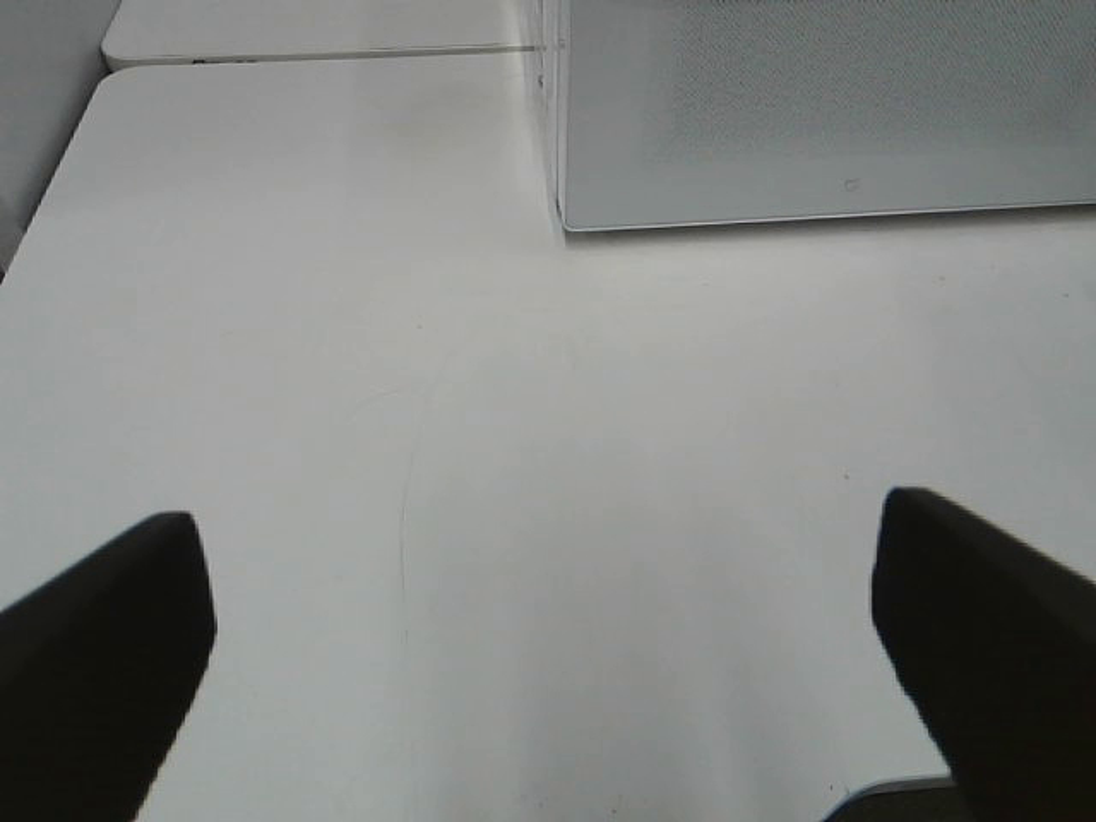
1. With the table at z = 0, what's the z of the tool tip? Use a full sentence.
The fingertips are 24.4 centimetres off the table.
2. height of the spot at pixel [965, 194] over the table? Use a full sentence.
The spot at pixel [965, 194] is 2.1 centimetres above the table.
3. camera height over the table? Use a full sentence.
The lens's height over the table is 35.6 centimetres.
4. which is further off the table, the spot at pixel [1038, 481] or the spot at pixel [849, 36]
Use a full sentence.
Of the spot at pixel [1038, 481] and the spot at pixel [849, 36], the spot at pixel [849, 36] is higher.
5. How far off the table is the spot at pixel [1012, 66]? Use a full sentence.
Measured up from the table, the spot at pixel [1012, 66] is at 10.8 centimetres.
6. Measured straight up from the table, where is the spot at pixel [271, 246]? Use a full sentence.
The spot at pixel [271, 246] is 0.0 centimetres above the table.
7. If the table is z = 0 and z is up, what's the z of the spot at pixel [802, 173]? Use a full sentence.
Measured up from the table, the spot at pixel [802, 173] is at 4.5 centimetres.
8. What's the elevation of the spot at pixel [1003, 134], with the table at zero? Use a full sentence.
The spot at pixel [1003, 134] is 6.3 centimetres above the table.
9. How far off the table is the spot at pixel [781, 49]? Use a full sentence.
Measured up from the table, the spot at pixel [781, 49] is at 12.6 centimetres.
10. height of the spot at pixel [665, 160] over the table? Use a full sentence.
Measured up from the table, the spot at pixel [665, 160] is at 6.2 centimetres.
